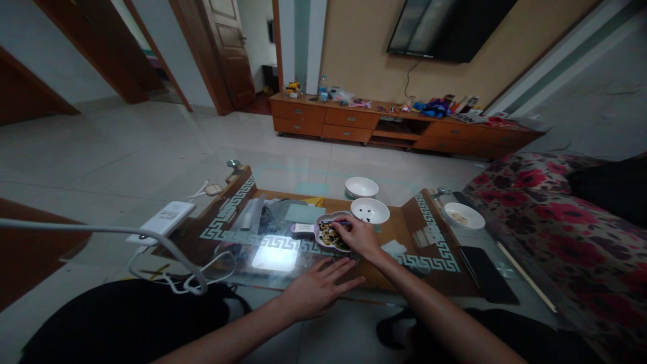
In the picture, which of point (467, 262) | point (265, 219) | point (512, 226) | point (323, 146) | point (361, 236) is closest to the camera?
point (361, 236)

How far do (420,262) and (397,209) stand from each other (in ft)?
2.000

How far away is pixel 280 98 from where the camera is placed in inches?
59.26

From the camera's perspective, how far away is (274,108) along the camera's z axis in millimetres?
1555

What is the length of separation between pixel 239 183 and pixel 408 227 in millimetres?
946

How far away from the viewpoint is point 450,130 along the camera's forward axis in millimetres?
1576

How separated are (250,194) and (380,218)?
0.758 m

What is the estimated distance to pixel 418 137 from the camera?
1.763 m

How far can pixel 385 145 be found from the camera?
5.900ft

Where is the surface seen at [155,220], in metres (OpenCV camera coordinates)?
(-0.435, 0.133, 0.415)

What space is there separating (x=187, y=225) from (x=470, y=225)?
928mm

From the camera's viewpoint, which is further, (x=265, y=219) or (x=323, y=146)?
(x=323, y=146)

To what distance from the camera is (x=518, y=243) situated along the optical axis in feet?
2.800

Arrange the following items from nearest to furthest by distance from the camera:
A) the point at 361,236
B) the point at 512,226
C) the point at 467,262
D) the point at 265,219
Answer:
1. the point at 361,236
2. the point at 467,262
3. the point at 265,219
4. the point at 512,226

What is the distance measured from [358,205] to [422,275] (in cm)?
39.2

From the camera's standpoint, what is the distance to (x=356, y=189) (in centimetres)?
60.0

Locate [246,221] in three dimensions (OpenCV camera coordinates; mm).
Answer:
(-371, 260, 787)

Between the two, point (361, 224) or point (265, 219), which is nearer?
point (361, 224)

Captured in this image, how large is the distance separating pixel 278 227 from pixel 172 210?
39.9 centimetres

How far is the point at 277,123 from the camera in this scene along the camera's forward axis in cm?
167.9

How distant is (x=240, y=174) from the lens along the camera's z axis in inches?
28.95

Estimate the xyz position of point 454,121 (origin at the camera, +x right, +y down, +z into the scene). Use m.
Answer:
(1.279, -0.775, 1.499)
